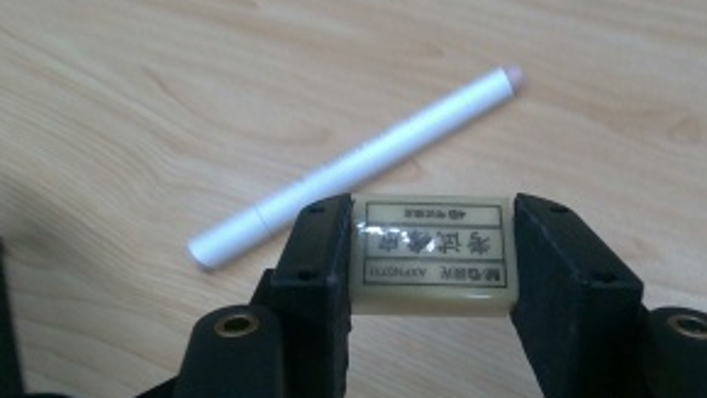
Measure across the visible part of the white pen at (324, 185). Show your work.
True size ≈ 14.2 cm
Edges: (197, 258), (519, 75)
Size in the image = sqrt((519 - 197)^2 + (258 - 75)^2) = 370 px
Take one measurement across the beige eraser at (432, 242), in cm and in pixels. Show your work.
True size ≈ 2.2 cm
Edges: (432, 196), (432, 313)
Size in the image = 313 - 196 = 117 px
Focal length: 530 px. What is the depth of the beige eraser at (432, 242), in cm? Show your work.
Distance from the camera = focal length * true size / size in the image = 530 * 2.2 / 117 = 10.0 cm
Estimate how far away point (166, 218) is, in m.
0.201
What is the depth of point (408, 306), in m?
0.092
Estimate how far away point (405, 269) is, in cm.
9.3
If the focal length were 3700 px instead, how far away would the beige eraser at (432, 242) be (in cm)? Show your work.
Distance from the camera = focal length * true size / size in the image = 3700 * 2.2 / 117 = 69.6 cm
